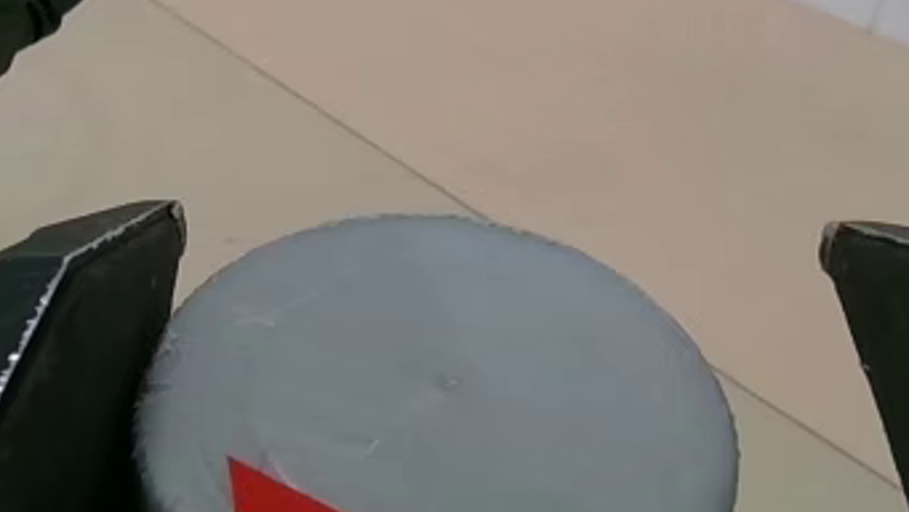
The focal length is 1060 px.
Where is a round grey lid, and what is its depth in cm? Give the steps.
Pixel: (454, 380)
Edges: (139, 418), (737, 463)
Apparent size = √((737 − 139)² + (463 − 418)²) = 600 px
Real size ≈ 4.5 cm
Depth = focal length × real size / apparent size = 1060 × 4.5 / 600 = 8.0 cm
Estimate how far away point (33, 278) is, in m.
0.07
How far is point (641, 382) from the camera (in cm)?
8.4
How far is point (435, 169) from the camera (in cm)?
41.9
